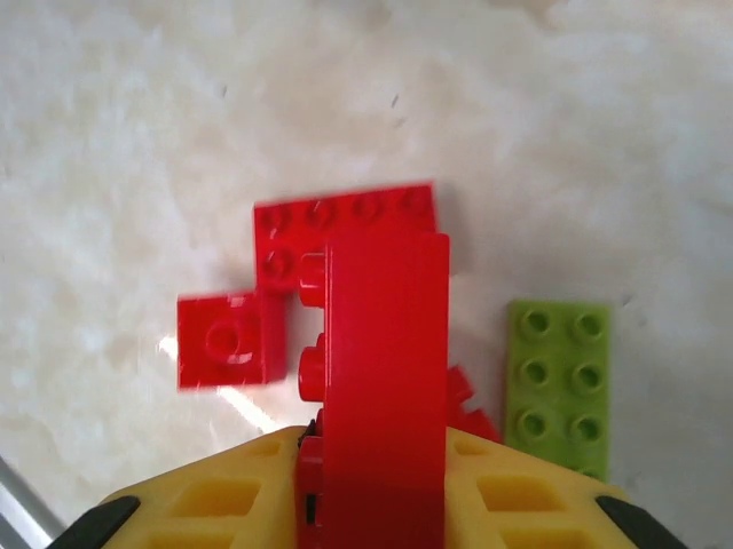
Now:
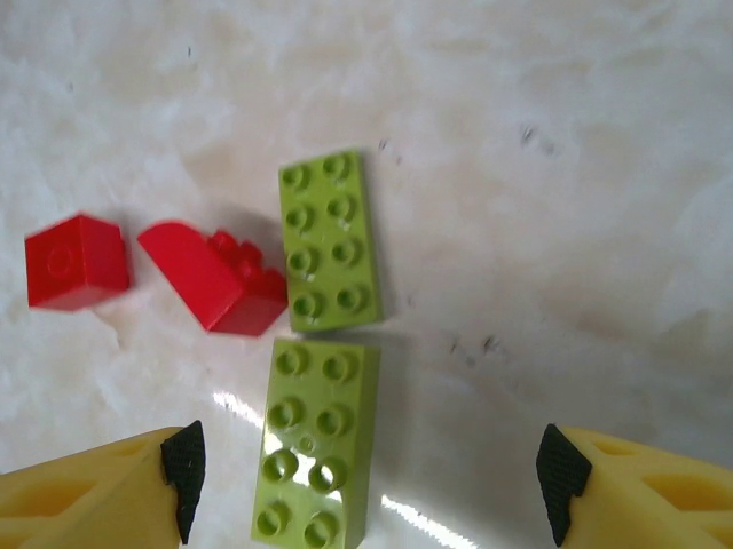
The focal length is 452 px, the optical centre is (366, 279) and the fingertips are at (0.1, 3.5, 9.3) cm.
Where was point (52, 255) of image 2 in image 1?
[212, 331]
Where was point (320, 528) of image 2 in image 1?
out of view
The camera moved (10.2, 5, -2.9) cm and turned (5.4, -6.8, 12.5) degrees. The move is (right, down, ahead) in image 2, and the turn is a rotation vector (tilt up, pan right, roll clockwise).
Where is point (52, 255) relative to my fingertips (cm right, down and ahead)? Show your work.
Same point in image 1: (212, 331)
Lens distortion: small
Without the rotation = (212, 331) rotated by (-5.4, 6.8, -12.5) degrees = (286, 398)
Parallax in x = 286 - 52 = 234 px
Pixels from centre = 286 - 366 = -80 px
Depth = (focal length · move right - pixels from centre · move ahead) / parallax = (452 · 10.2 - (-80) · (-2.9)) / 234 = (4610.4 - 232) / 234 = 4378.4 / 234 = 18.7 cm
Right of the camera ≈ -13.2 cm
Down from the camera ≈ -1.0 cm
From the fingertips = (right, down, depth) - fingertips = (-13.2, -1.0, 18.7) - (0.1, 3.5, 9.3) = (-13.3, -4.5, 9.4) cm
Between the fingers? no
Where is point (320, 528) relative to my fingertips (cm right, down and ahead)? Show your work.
Same point in image 1: out of view, so can't triangulate
Estimated depth ≈ 13.1 cm
Right of the camera = (x - centre x) · depth / focal length = (320 - 366) · 13.1 / 452 = -1.3 cm
Down from the camera = (y - centre y) · depth / focal length = (528 - 279) · 13.1 / 452 = 7.2 cm
From the fingertips = (right, down, depth) - fingertips = (-1.3, 7.2, 13.1) - (0.1, 3.5, 9.3) = (-1.4, 3.7, 3.8) cm
Between the fingers? no
